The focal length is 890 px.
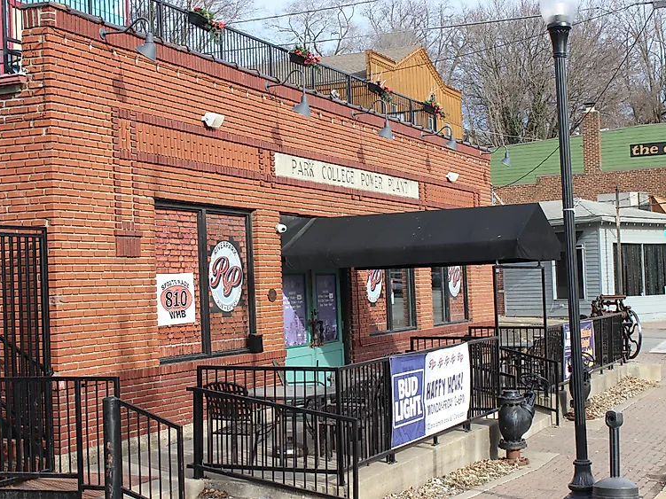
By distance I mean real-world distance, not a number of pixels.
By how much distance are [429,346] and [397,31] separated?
3006cm

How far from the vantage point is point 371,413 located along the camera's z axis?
845cm

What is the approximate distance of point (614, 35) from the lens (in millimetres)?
49750

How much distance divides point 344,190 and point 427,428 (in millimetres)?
6303

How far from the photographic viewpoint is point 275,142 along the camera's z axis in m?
13.0

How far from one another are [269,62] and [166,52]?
2.73 meters

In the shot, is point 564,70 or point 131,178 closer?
point 564,70

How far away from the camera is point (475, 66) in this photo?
49.7m

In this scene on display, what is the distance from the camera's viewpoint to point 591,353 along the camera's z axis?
15.8m

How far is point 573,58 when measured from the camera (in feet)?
164

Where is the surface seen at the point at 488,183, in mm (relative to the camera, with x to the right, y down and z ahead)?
(3703, -1587, 21150)

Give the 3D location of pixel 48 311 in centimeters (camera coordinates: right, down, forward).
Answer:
(-286, 62, 892)

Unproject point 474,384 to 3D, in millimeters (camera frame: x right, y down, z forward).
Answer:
(1713, 1638, 10771)

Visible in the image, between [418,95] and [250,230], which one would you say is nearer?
[250,230]

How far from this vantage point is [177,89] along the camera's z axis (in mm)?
11192

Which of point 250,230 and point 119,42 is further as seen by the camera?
point 250,230

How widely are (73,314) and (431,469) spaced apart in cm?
409

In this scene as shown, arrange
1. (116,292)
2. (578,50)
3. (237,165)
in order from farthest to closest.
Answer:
(578,50) > (237,165) > (116,292)

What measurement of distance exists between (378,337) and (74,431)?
768 centimetres

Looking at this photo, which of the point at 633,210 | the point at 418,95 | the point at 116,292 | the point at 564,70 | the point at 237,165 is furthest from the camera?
the point at 633,210

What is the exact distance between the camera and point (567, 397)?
549 inches

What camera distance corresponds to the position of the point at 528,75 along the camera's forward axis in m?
49.2

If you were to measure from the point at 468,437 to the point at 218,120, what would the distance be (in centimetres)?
514
